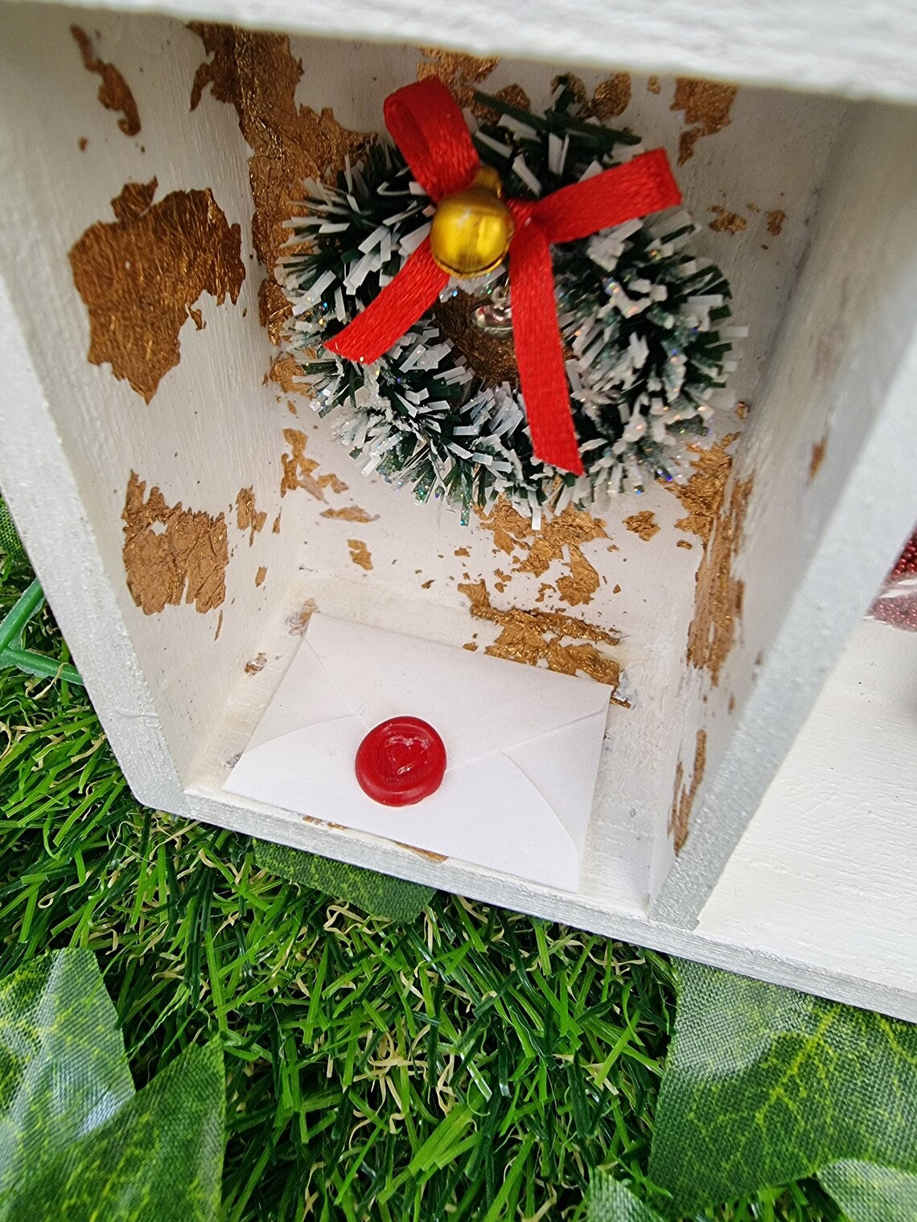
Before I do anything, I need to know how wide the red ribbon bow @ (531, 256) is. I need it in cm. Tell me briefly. The red ribbon bow @ (531, 256) is roughly 3.7 centimeters across.
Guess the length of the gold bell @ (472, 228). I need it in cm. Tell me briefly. The physical length of the gold bell @ (472, 228) comes to roughly 1.0 centimeters.
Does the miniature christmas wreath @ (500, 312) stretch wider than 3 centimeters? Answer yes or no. Yes.
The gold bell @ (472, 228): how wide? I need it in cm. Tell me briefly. Measured across, the gold bell @ (472, 228) comes to 0.7 centimeters.
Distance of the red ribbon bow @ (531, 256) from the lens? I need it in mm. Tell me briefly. The camera sees the red ribbon bow @ (531, 256) at a depth of 118 millimeters.
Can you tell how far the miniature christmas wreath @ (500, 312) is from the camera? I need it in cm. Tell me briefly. The miniature christmas wreath @ (500, 312) is at a depth of 13.4 centimeters.
